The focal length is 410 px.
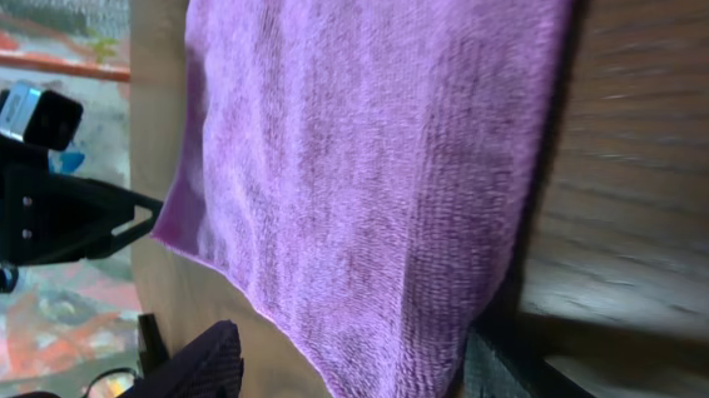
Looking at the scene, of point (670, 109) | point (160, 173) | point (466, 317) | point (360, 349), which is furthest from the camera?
point (160, 173)

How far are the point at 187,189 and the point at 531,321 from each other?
272 millimetres

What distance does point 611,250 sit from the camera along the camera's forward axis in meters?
0.070

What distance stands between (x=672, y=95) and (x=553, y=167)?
2.1 centimetres

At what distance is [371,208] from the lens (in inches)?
4.85

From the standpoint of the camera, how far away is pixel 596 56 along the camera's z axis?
71 mm

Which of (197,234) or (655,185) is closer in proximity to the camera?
(655,185)

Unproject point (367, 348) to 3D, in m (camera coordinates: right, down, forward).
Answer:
(0.004, 0.045, 0.122)

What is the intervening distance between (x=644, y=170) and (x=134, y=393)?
3.44 inches

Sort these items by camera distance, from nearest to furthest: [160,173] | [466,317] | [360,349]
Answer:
[466,317]
[360,349]
[160,173]

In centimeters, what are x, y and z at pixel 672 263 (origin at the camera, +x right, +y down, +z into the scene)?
(4.9, 1.0, 6.3)

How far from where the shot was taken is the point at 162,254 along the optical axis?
50.4cm

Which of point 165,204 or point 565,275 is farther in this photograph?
point 165,204

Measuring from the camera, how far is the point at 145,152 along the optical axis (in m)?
0.609

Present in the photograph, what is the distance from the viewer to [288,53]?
16.9 centimetres

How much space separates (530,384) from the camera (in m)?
0.065

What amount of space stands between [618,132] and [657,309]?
0.096 feet

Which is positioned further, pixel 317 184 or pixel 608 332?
pixel 317 184

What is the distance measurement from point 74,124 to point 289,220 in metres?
0.254

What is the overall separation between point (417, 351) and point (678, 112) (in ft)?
0.240

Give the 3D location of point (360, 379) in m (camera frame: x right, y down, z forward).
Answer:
(0.002, 0.055, 0.123)

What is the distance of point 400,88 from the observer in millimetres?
111

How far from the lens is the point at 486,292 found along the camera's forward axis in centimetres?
9.1
